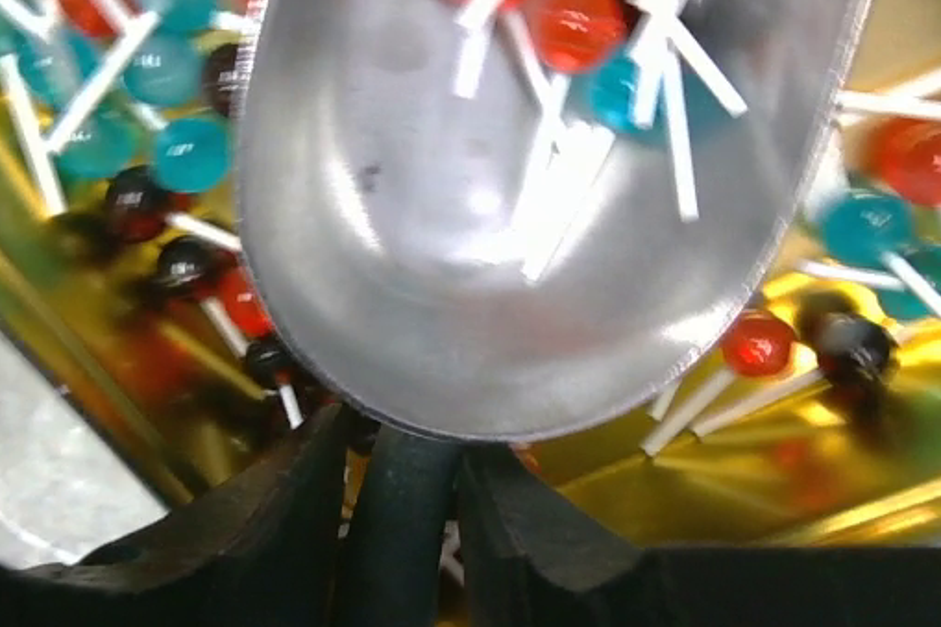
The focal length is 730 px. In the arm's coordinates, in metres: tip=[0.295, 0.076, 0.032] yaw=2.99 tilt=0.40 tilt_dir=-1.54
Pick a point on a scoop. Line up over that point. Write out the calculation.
Scoop: pixel (378, 182)
Going straight down, the gripper lands at: (396, 426)
Gap right in the image ≈ -0.001 m
Gap up in the image ≈ 0.053 m
Image right, in the arm's axes = (cos(yaw), sin(yaw)) = (cos(2.99), sin(2.99)) = (-0.989, 0.151)
Image up, in the arm's axes = (-sin(yaw), cos(yaw)) = (-0.151, -0.989)
Move = gap right × image right + gap up × image up = -0.001 × (-0.989, 0.151) + 0.053 × (-0.151, -0.989) = (-0.007, -0.053) m
New position = tip + move = (0.295, 0.076) + (-0.007, -0.053) = (0.288, 0.023) m
Length of the move = √((-0.007)² + (-0.053)²) = 0.053 m
Lined up to begin with (within 0.02 m)? 0.053 ≥ 0.02, so no
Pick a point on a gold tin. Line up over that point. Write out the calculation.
Gold tin: pixel (784, 478)
Going straight down, the gripper lands at: (396, 426)
Gap right in the image ≈ 0.075 m
Gap up in the image ≈ -0.002 m
Image right, in the arm's axes = (cos(yaw), sin(yaw)) = (cos(2.99), sin(2.99)) = (-0.989, 0.151)
Image up, in the arm's axes = (-sin(yaw), cos(yaw)) = (-0.151, -0.989)
Move = gap right × image right + gap up × image up = 0.075 × (-0.989, 0.151) + (-0.002) × (-0.151, -0.989) = (-0.074, 0.013) m
New position = tip + move = (0.295, 0.076) + (-0.074, 0.013) = (0.221, 0.089) m
Length of the move = √((-0.074)² + 0.013²) = 0.075 m
Lined up to begin with (within 0.02 m)? 0.075 ≥ 0.02, so no
